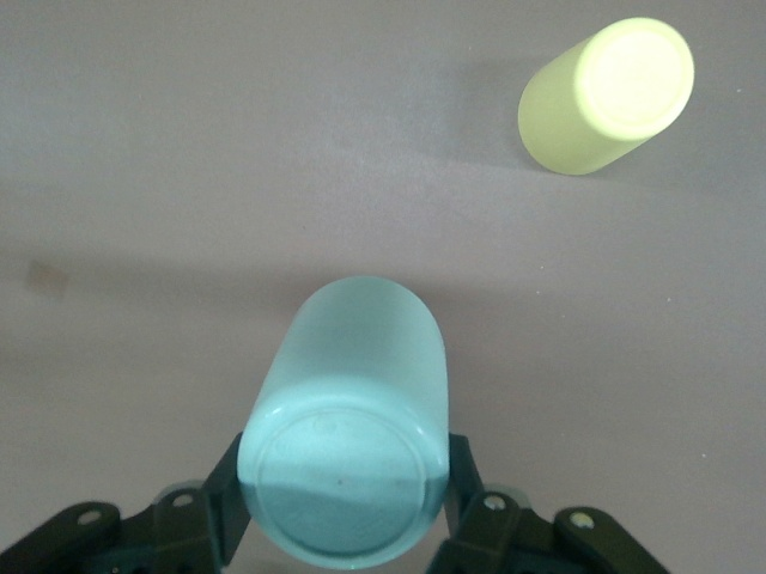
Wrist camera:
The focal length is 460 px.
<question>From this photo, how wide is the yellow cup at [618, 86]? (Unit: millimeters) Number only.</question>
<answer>59</answer>
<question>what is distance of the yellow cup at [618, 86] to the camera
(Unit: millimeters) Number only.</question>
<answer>219</answer>
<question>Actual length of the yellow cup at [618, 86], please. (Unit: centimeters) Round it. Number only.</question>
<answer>10</answer>
